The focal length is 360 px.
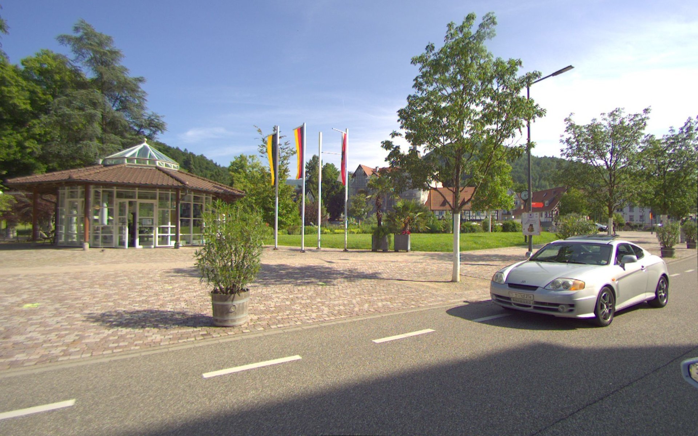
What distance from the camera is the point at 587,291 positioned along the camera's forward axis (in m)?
5.63

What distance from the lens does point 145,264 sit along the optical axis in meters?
11.7

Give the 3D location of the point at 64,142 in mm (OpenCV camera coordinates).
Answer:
(-24831, -6520, 31009)

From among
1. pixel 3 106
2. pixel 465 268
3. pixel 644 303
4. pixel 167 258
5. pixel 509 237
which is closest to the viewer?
pixel 644 303

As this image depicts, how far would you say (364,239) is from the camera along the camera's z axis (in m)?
24.1

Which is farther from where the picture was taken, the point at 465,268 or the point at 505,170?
the point at 505,170

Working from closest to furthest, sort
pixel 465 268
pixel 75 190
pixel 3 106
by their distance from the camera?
1. pixel 465 268
2. pixel 75 190
3. pixel 3 106

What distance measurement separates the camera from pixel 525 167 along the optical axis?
560 inches

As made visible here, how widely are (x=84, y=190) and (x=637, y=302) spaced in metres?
22.3

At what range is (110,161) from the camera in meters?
21.7

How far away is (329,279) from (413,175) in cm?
436

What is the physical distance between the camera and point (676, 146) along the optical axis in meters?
23.1

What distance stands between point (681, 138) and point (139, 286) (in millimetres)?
30154

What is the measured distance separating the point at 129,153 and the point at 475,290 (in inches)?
849

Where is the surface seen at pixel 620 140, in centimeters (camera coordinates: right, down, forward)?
(1224, -349, 1630)

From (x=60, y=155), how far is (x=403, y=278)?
120ft

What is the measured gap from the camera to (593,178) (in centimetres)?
1599

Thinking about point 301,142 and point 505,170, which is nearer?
point 301,142

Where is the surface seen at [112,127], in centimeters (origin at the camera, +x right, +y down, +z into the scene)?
(-2374, -888, 3558)

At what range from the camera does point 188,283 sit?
28.5 feet

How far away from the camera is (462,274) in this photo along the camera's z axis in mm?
11121

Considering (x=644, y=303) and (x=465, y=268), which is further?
(x=465, y=268)

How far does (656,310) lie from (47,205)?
1304 inches
